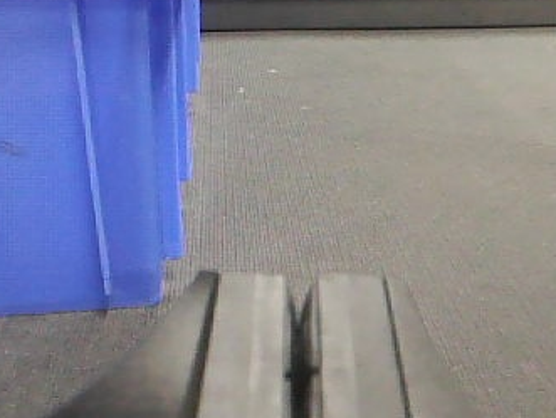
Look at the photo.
So how far away from us is point 130,311 in this picture?
Answer:
40.1 centimeters
Depth reading at point 26,366?
Answer:
36.0 centimeters
If I'm looking through this camera, how far away is point 331,336?
Answer:
9.9 centimeters
How far off is point 370,375 from whoever took this picture?
Answer:
9.2 centimeters
does the camera sit more than 120 centimeters from point 358,37
(Y/N)
Answer:
N
